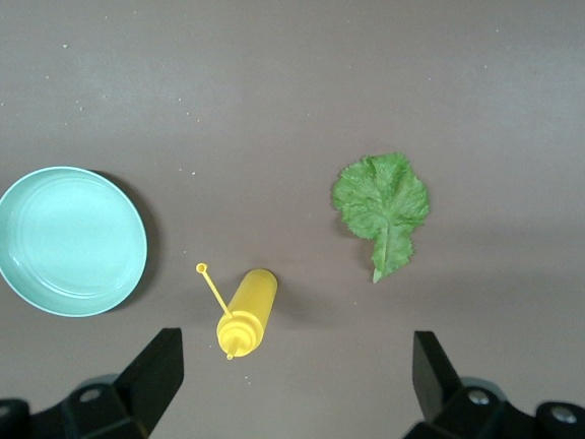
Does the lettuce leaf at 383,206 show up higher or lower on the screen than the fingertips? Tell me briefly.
In the shot, the lettuce leaf at 383,206 appears higher than the fingertips.
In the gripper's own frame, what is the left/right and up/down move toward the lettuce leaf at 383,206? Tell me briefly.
86 millimetres to the right and 6 millimetres up.
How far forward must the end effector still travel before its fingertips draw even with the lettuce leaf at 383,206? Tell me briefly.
Roughly 348 millimetres.
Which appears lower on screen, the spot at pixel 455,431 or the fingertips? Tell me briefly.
The spot at pixel 455,431 is lower in the photo.
